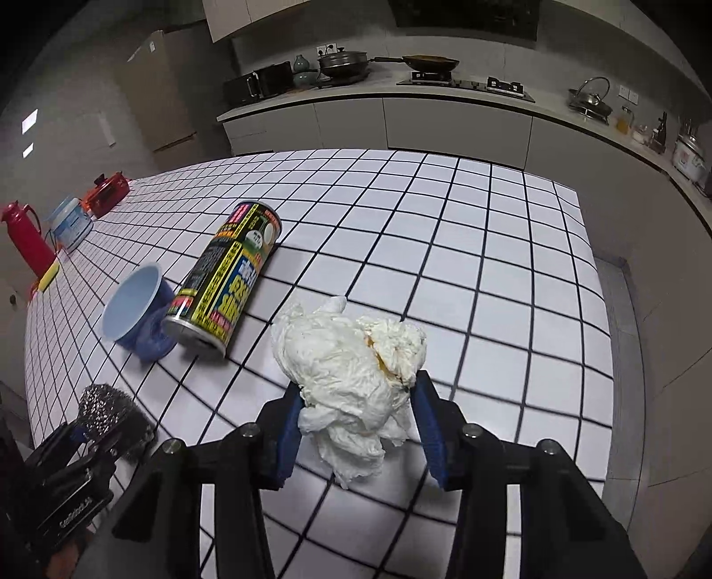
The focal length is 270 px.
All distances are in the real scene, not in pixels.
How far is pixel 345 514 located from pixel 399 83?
5.445ft

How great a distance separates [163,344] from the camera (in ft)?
0.602

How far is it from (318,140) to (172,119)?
1.276m

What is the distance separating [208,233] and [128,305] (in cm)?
14.0

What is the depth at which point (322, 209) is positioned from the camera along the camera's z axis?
27.8cm

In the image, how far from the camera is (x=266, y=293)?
0.706 feet

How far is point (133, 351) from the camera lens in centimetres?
16.7

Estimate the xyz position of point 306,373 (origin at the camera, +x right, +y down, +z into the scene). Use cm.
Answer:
(-2.0, 2.4, 9.9)

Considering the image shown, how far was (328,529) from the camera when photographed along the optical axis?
0.110m

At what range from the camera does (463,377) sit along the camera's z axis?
0.501 ft

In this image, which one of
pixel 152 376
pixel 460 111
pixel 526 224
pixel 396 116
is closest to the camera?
pixel 152 376

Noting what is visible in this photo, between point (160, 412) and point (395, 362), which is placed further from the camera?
point (160, 412)

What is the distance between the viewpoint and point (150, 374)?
0.599 ft

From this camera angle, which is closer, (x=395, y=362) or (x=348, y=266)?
(x=395, y=362)

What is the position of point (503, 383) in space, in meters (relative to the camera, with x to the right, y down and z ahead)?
(0.088, 0.046, 0.146)

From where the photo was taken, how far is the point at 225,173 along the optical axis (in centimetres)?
41.6

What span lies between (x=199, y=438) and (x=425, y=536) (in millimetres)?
152

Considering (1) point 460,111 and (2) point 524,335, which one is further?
(1) point 460,111

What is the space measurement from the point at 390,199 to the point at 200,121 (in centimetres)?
216.1

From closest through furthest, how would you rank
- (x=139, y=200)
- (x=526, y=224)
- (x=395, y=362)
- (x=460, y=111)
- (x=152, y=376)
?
(x=395, y=362)
(x=152, y=376)
(x=526, y=224)
(x=139, y=200)
(x=460, y=111)

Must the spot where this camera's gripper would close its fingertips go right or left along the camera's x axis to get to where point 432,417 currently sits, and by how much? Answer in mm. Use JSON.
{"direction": "right", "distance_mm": 23}

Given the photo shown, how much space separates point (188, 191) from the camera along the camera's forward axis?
0.410 m

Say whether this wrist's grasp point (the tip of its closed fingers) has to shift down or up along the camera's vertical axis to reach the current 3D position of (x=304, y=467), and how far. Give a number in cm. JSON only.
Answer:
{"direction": "down", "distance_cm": 5.3}

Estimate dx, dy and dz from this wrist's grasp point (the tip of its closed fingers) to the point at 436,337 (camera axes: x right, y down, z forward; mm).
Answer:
(49, -17, 42)

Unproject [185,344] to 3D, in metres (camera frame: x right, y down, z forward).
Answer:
(-0.132, 0.028, 0.177)

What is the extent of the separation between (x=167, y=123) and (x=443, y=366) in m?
2.539

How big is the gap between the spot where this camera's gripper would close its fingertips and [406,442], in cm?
4.5
